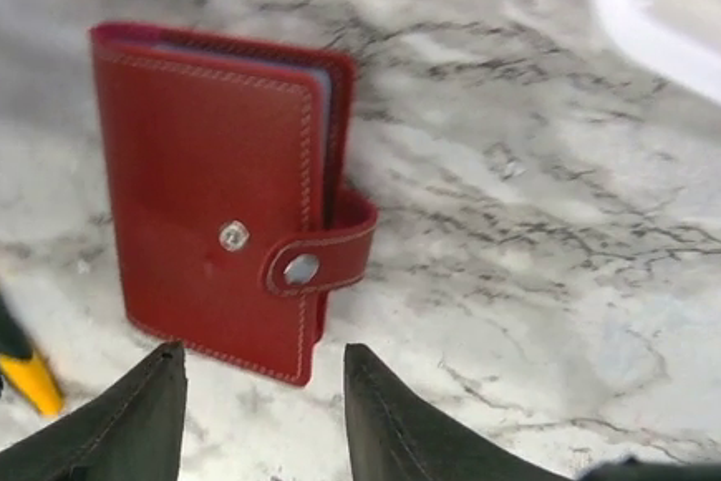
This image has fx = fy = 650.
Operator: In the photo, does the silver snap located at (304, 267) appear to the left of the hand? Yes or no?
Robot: No.
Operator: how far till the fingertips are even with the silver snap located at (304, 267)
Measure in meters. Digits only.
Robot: 0.034
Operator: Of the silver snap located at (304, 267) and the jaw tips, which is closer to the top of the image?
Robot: The silver snap located at (304, 267).
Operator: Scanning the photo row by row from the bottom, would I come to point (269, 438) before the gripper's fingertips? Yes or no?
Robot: Yes.
